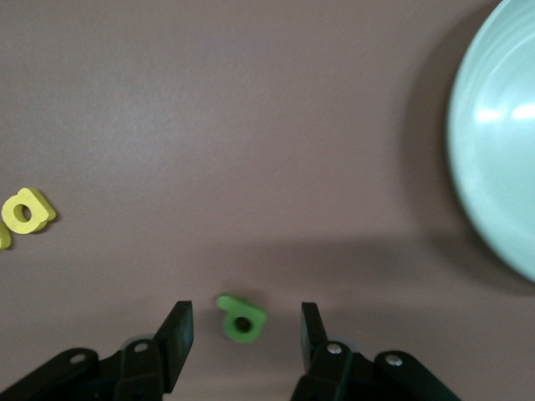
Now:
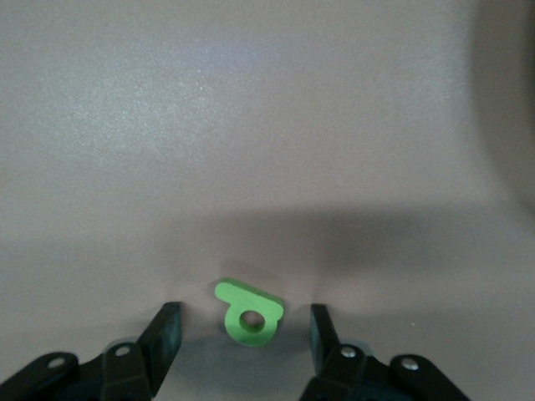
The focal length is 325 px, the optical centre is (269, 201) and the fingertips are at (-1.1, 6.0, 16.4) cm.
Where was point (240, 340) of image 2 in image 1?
[234, 338]
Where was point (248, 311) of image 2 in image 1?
[241, 318]
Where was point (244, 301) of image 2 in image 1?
[238, 310]
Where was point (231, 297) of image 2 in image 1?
[228, 307]
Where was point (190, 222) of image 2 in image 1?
[198, 249]
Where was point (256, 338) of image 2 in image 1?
[246, 337]
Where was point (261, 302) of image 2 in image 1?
[251, 311]
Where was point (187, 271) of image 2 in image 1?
[196, 286]
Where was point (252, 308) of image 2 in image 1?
[243, 315]
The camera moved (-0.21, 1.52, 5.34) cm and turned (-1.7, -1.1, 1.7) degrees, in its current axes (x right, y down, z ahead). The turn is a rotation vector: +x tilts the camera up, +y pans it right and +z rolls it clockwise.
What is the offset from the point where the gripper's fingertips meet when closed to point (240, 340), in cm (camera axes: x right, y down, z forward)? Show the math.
Match in image 1: (234, 338)
Lens distortion: small
Without the rotation = (234, 338) rotated by (1.7, 1.1, -1.7) degrees = (245, 327)
Disparity in y = 327 - 340 = -13 px
Pixels from centre = 327 - 201 = 126 px
Depth = (focal length · move down - pixels from centre · move ahead) / disparity = (325 · 1.52 - 126 · 5.34) / (-13) = (494 - 672.84) / (-13) = -178.84 / (-13) = 13.8 cm
Right of the camera = (x - centre x) · depth / focal length = (240 - 269) · 13.8 / 325 = -1.2 cm
Down from the camera = (y - centre y) · depth / focal length = (340 - 201) · 13.8 / 325 = 5.9 cm
Offset = (right, down, depth) - fingertips = (-1.2, 5.9, 13.8) - (-1.1, 6.0, 16.4) = (-0.1, -0.1, -2.6) cm
Would the fingertips close on that exact spot? maybe
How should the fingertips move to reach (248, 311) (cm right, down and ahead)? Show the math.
Match in image 1: (241, 318)
Lens distortion: small
Without the rotation = (241, 318) rotated by (1.7, 1.1, -1.7) degrees = (251, 308)
Disparity in x = 251 - 248 = 3 px, too small to triangulate
Depth by eye ≈ 15.3 cm
Right of the camera = (x - centre x) · depth / focal length = (248 - 269) · 15.3 / 325 = -1.0 cm
Down from the camera = (y - centre y) · depth / focal length = (311 - 201) · 15.3 / 325 = 5.2 cm
Offset = (right, down, depth) - fingertips = (-1.0, 5.2, 15.3) - (-1.1, 6.0, 16.4) = (0.1, -0.8, -1.1) cm
Would the fingertips close on that exact spot? yes
